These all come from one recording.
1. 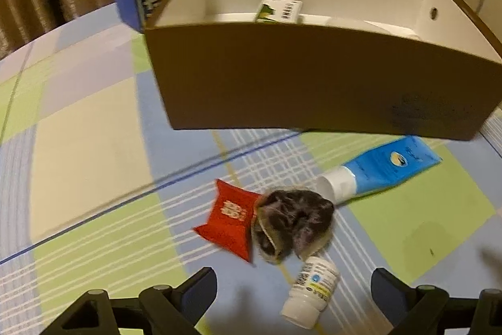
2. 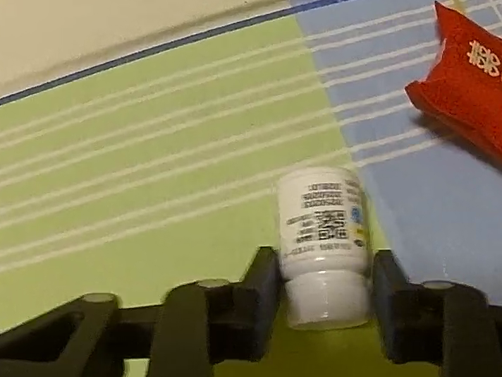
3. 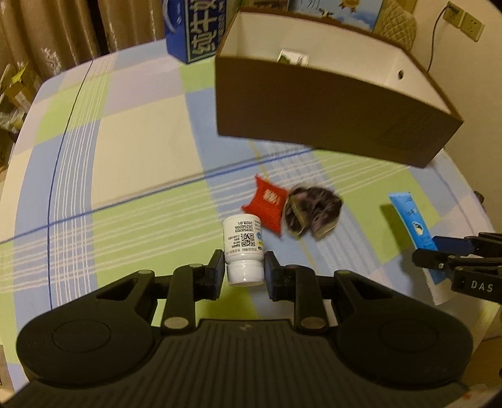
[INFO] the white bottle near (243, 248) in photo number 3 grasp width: 2.5 cm
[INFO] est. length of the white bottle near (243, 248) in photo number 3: 4.7 cm
